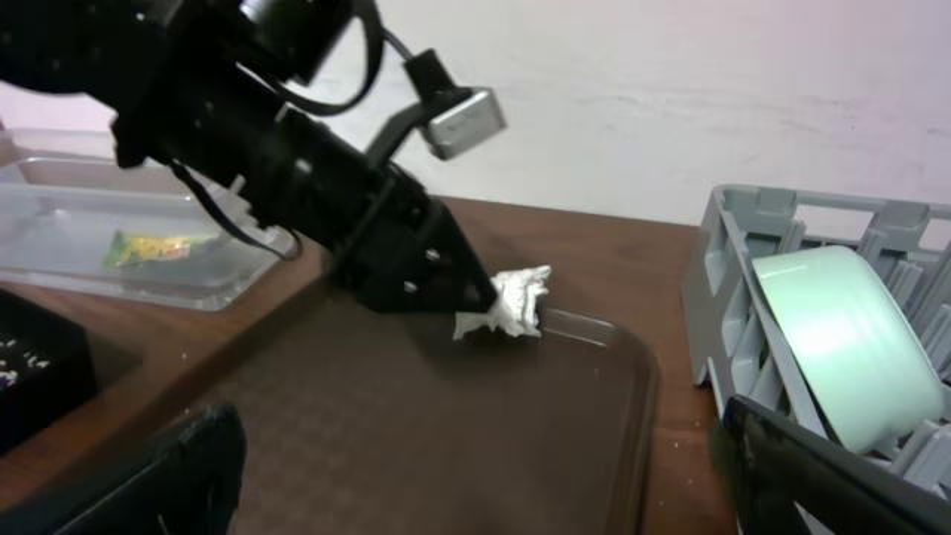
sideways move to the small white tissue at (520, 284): right by 0.037 m
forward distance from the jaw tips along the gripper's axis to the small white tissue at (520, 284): 0.266 m
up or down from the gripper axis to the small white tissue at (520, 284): down
